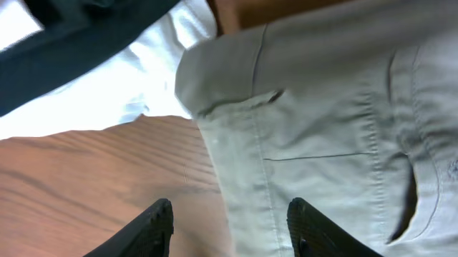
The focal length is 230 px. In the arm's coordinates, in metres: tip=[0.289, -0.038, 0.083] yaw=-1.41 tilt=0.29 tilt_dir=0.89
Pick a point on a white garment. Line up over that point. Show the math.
White garment: pixel (124, 89)
Going straight down, the gripper lands at: (250, 151)
Offset right in the image ≈ -0.076 m
Offset up in the image ≈ 0.045 m
Image right, in the arm's axes = (cos(yaw), sin(yaw)) = (cos(-1.41), sin(-1.41)) = (0.160, -0.987)
Image up, in the arm's axes = (-sin(yaw), cos(yaw)) = (0.987, 0.160)
Move = offset right × image right + offset up × image up = -0.076 × (0.160, -0.987) + 0.045 × (0.987, 0.160) = (0.032, 0.082) m
Goal = tip + move = (0.289, -0.038) + (0.032, 0.082) = (0.321, 0.044) m
Length of the move = √(0.032² + 0.082²) = 0.088 m
Lined up before the move (within 0.02 m)? 0.088 ≥ 0.02, so no
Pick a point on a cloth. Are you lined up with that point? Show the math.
Cloth: pixel (317, 93)
Going straight down, the gripper lands at: (250, 151)
Offset right in the image ≈ 0.042 m
Offset up in the image ≈ 0.042 m
Image right, in the arm's axes = (cos(yaw), sin(yaw)) = (cos(-1.41), sin(-1.41)) = (0.160, -0.987)
Image up, in the arm's axes = (-sin(yaw), cos(yaw)) = (0.987, 0.160)
Move = offset right × image right + offset up × image up = 0.042 × (0.160, -0.987) + 0.042 × (0.987, 0.160) = (0.048, -0.035) m
Goal = tip + move = (0.289, -0.038) + (0.048, -0.035) = (0.337, -0.073) m
Length of the move = √(0.048² + (-0.035)²) = 0.059 m
Lined up (within 0.02 m)? 0.059 ≥ 0.02, so no
